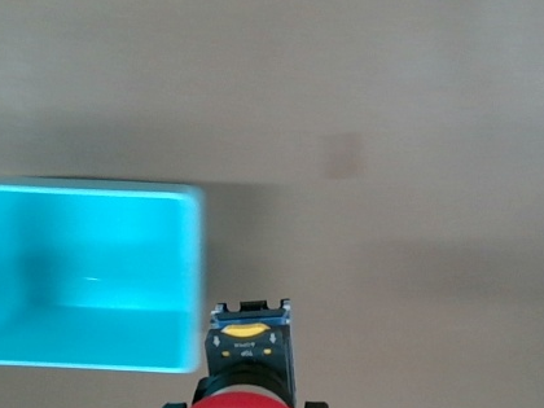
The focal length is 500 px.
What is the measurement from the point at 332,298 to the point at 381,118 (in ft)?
0.423

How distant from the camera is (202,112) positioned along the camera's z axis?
0.331 meters

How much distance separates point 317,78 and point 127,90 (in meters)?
0.122

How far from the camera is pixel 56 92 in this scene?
330 mm

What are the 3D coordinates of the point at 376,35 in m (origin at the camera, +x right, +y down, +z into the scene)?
(0.065, -0.105, 0.320)

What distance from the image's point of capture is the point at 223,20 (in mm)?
320

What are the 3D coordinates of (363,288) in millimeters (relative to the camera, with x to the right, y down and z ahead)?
(65, 60, 354)

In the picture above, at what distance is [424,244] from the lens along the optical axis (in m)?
0.347

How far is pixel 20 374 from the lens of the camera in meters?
0.371

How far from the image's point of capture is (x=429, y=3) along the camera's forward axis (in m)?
0.316

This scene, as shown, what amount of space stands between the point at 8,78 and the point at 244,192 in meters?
0.168

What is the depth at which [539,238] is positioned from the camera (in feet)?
1.133

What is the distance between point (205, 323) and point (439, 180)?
191 millimetres

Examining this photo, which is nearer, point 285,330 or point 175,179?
point 285,330

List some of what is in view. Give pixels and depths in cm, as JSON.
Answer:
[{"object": "yellow label", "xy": [245, 330], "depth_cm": 15.9}]

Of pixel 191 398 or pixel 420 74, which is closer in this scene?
pixel 420 74

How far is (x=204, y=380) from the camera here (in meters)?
0.148

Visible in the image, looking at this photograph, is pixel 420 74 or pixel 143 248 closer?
pixel 420 74
